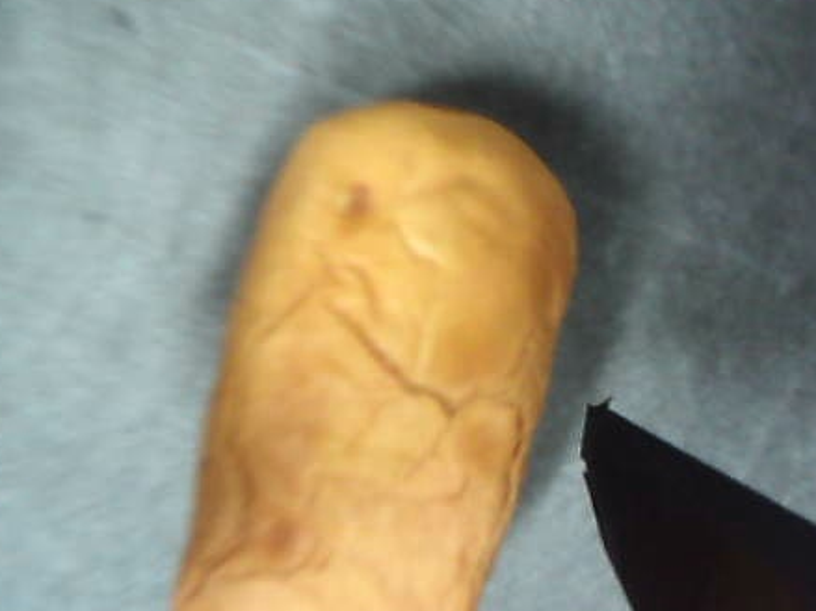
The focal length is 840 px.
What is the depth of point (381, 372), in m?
0.110
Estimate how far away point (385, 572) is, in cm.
11.3
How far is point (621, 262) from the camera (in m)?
0.147
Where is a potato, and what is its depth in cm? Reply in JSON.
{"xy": [400, 309], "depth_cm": 11.1}
